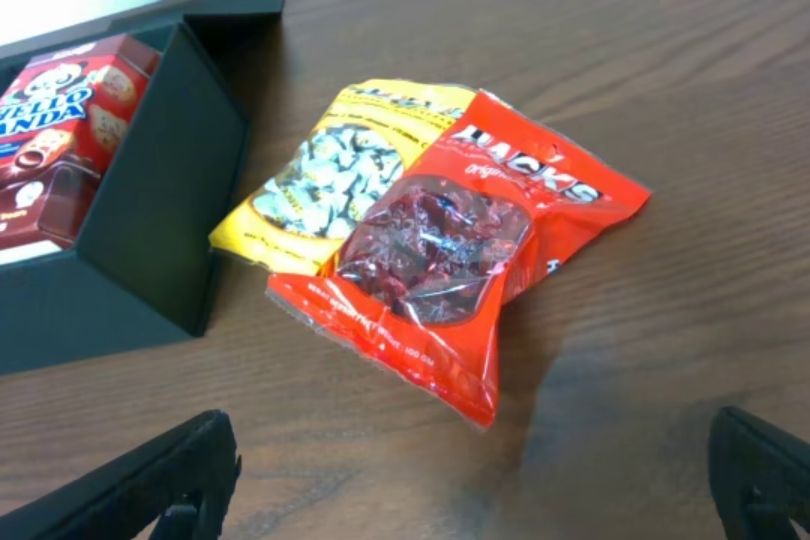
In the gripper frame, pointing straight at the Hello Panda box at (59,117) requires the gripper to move up.
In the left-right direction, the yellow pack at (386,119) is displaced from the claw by 5 centimeters to the left.
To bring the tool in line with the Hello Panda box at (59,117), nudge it left.
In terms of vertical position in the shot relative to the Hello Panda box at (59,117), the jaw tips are further down.
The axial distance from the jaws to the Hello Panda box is 16 centimeters.
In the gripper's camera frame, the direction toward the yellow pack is up.
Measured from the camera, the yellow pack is 29 centimeters away.
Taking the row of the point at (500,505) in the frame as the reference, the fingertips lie above it.
